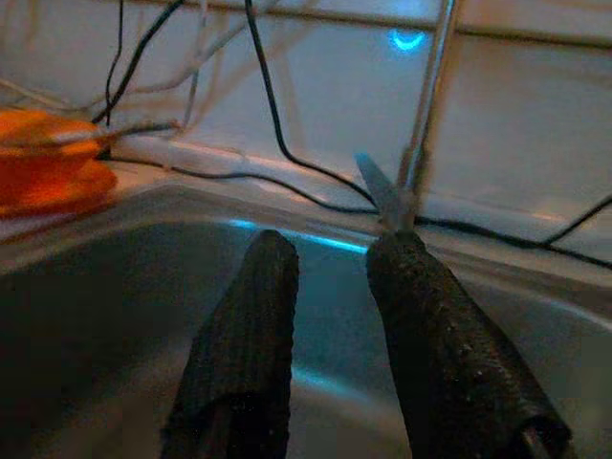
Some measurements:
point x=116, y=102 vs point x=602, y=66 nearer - Point x=602, y=66.
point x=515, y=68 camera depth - 35.1 centimetres.
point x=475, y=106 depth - 37.4 centimetres.
